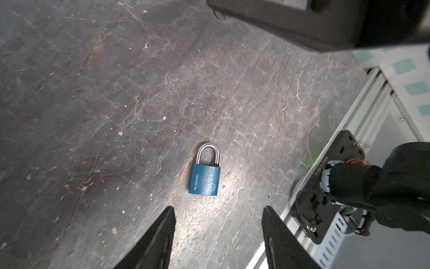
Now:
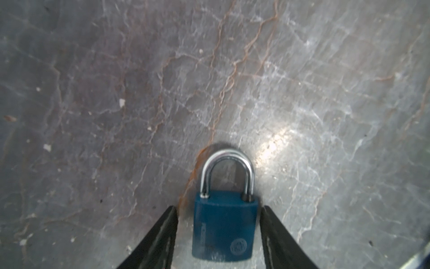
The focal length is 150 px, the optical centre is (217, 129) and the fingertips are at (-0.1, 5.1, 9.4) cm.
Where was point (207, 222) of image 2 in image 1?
[199, 173]
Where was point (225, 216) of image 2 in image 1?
[207, 171]
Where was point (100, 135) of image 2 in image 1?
[150, 131]
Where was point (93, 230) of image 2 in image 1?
[132, 182]
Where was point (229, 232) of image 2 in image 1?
[208, 179]
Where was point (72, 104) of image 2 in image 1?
[140, 115]
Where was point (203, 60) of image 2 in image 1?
[201, 107]
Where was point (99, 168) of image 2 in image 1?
[145, 147]
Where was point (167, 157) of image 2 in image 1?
[180, 145]
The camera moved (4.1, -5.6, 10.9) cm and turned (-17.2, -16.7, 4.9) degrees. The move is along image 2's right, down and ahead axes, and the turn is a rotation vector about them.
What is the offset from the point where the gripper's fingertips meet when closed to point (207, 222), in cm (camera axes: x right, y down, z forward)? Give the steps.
Match in image 1: (199, 173)
Lens distortion: small
With the camera's turn undone = (199, 173) rotated by (17.2, 16.7, -4.9) degrees = (245, 126)
Parallax in y = 126 − 222 = -96 px
Pixels from centre = 126 − 129 = -3 px
Depth = (focal length × move down − pixels from centre × move ahead) ÷ parallax = (150 × (-5.6) − (-3) × 10.9) ÷ (-96) = (-840 − (-32.7)) ÷ (-96) = -807.3 ÷ (-96) = 8.4 cm
Right of the camera ≈ -0.6 cm
Down from the camera ≈ 4.8 cm
Offset = (right, down, depth) − fingertips = (-0.6, 4.8, 8.4) − (-0.1, 5.1, 9.4) = (-0.5, -0.3, -1.0) cm
Between the fingers? yes
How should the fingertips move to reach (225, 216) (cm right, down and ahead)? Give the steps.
Match in image 1: (207, 171)
Lens distortion: small
With the camera's turn undone = (207, 171) rotated by (17.2, 16.7, -4.9) degrees = (253, 124)
Parallax in y = 124 − 216 = -92 px
Pixels from centre = 124 − 129 = -5 px
Depth = (focal length × move down − pixels from centre × move ahead) ÷ parallax = (150 × (-5.6) − (-5) × 10.9) ÷ (-92) = (-840 − (-54.5)) ÷ (-92) = -785.5 ÷ (-92) = 8.5 cm
Right of the camera ≈ 0.4 cm
Down from the camera ≈ 4.6 cm
Offset = (right, down, depth) − fingertips = (0.4, 4.6, 8.5) − (-0.1, 5.1, 9.4) = (0.5, -0.5, -0.9) cm
Between the fingers? yes
